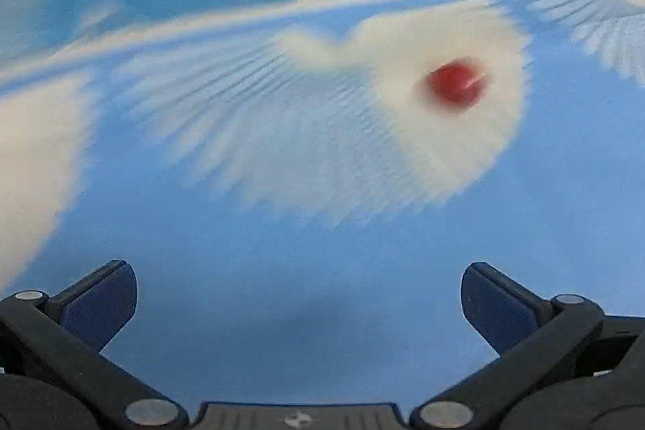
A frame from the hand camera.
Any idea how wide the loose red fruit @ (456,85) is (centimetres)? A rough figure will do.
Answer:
4 cm.
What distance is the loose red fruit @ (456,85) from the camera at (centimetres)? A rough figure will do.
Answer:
30 cm.
